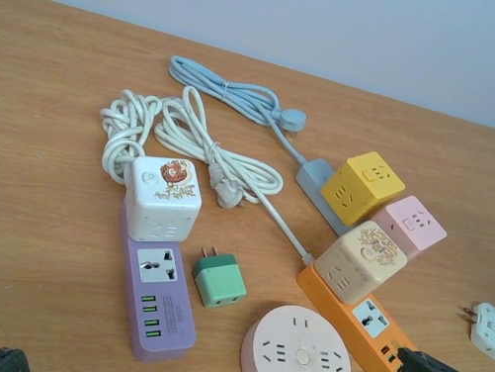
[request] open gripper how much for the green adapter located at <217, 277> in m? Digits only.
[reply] 0.04
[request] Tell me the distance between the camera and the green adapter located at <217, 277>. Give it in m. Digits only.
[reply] 0.37
